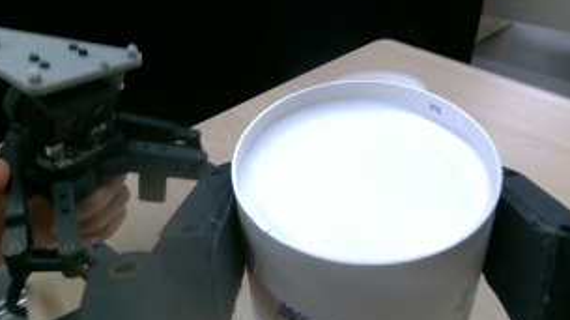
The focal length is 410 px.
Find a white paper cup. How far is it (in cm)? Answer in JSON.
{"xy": [369, 169], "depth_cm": 8.6}
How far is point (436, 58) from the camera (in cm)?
61.8
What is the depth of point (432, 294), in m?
0.07
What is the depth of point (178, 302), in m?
0.07
